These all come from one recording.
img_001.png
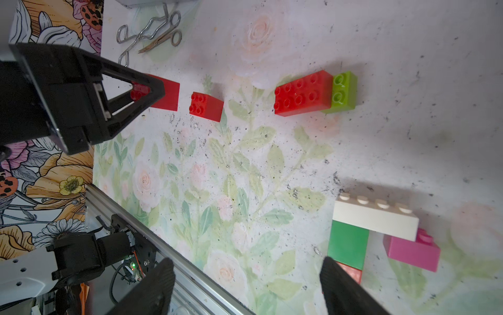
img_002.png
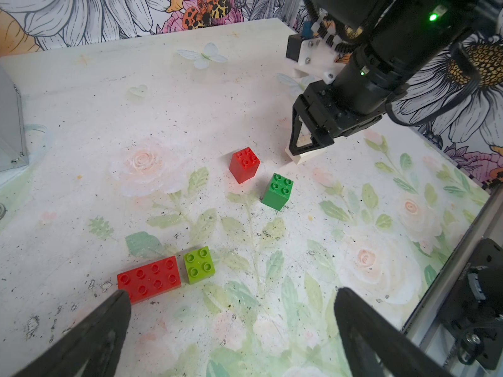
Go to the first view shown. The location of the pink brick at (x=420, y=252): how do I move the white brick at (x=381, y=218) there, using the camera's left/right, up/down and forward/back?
right: 23 millimeters, down: 23 millimeters, back: 12 millimeters
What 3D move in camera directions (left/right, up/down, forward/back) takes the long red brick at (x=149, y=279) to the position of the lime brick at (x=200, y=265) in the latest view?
right: 53 millimeters, up: 8 millimeters, forward: 15 millimeters
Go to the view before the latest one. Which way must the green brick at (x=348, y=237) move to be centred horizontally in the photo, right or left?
left
